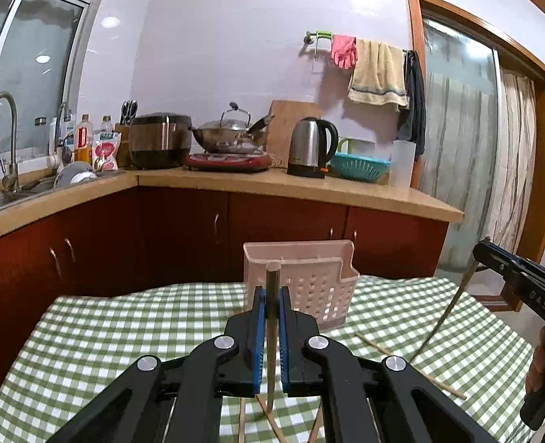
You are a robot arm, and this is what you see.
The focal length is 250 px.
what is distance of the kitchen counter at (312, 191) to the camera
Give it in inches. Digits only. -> 27.6
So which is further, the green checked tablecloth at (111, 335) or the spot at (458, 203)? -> spot at (458, 203)
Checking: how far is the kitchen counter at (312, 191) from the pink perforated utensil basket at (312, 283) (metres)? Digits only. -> 0.395
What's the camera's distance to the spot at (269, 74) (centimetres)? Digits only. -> 114.1
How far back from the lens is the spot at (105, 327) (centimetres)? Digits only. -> 32.8
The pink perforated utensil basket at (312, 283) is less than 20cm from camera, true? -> no
